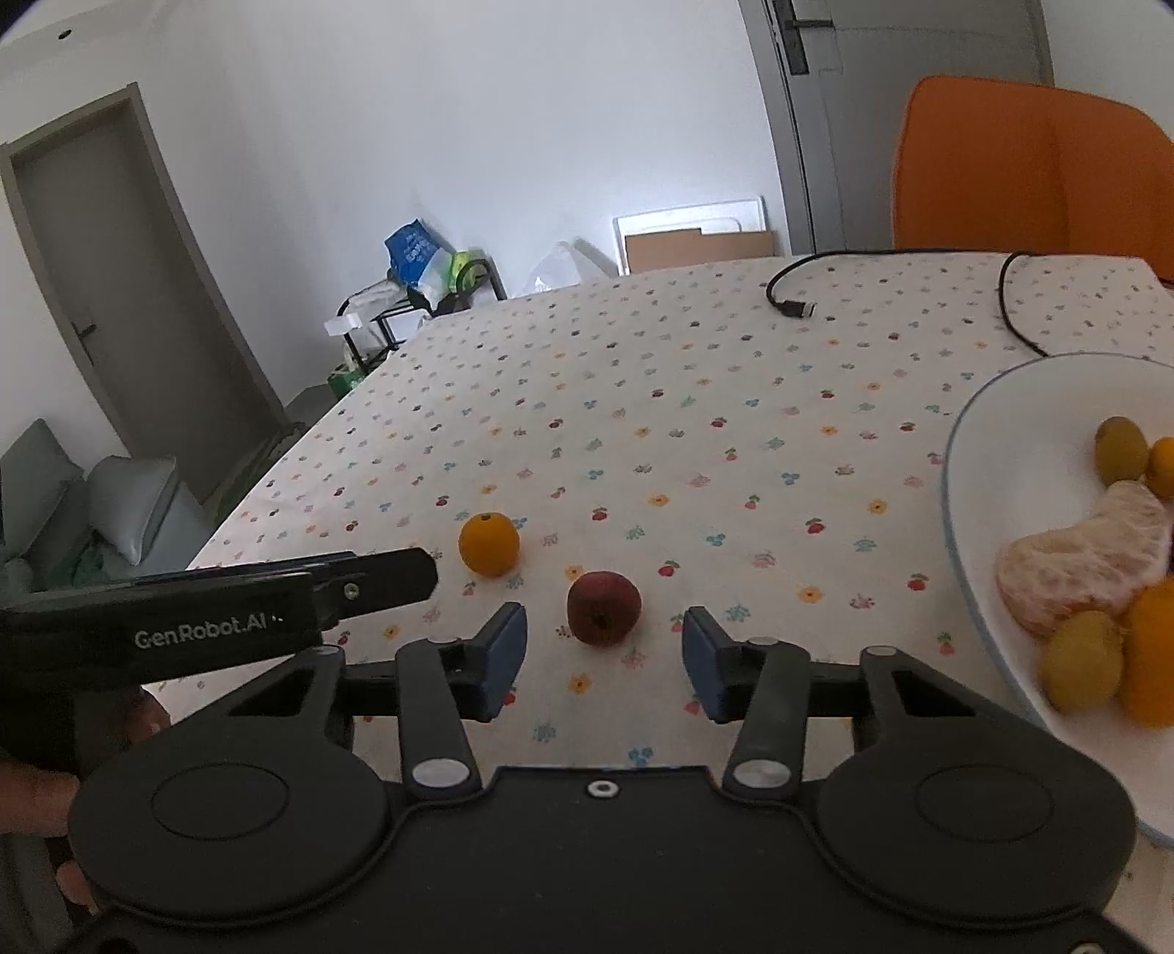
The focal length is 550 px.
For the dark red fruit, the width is 1.0in.
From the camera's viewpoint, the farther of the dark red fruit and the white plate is the dark red fruit.
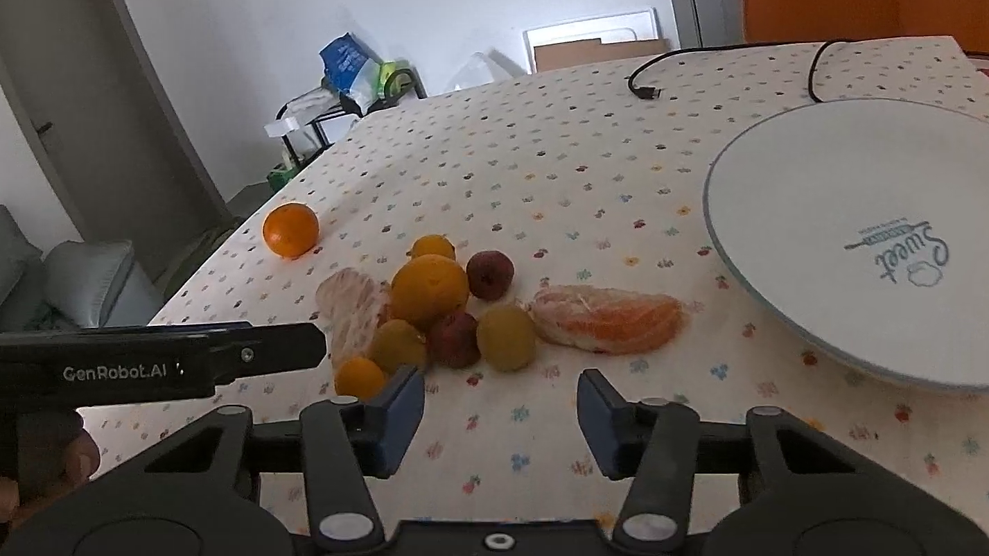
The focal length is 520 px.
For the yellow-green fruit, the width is 1.0in.
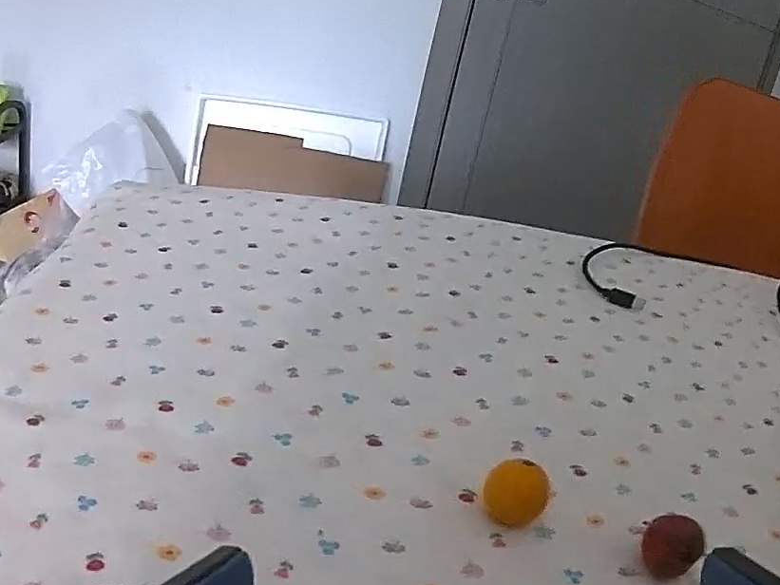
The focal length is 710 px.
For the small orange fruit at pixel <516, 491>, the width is 1.0in.
